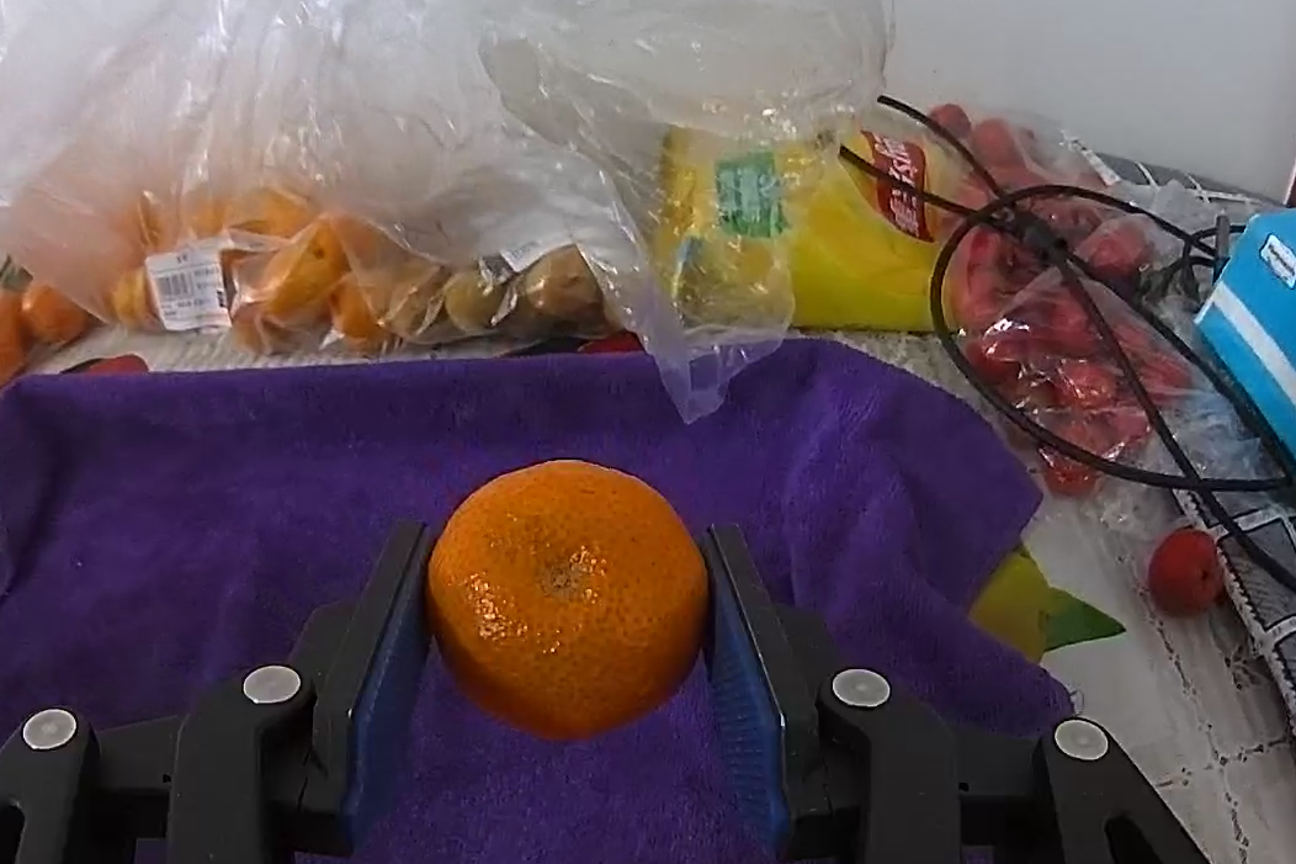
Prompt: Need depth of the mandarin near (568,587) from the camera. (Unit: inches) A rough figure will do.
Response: Approx. 4 in

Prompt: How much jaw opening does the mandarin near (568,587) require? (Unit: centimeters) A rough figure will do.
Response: Approx. 4 cm

